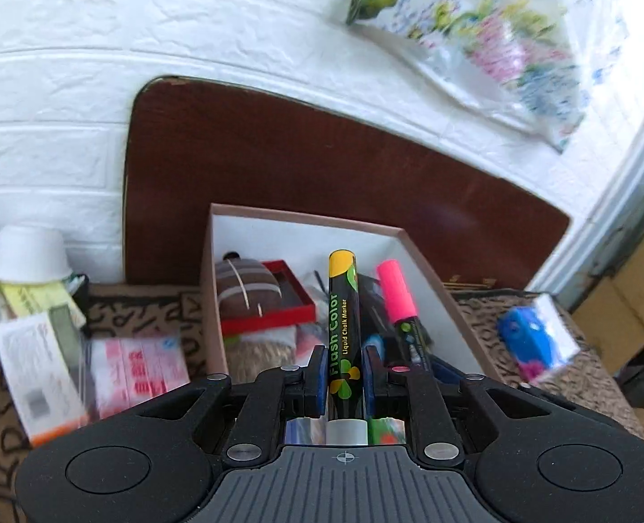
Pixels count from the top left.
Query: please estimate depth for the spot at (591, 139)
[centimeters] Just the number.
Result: 52.8
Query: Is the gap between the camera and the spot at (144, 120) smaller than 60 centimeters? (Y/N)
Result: Y
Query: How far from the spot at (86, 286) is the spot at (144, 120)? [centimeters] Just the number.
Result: 20.5
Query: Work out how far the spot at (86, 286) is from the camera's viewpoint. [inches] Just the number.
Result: 12.9
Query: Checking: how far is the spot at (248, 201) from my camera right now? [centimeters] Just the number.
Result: 36.8
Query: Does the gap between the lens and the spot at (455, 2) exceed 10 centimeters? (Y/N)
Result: Y
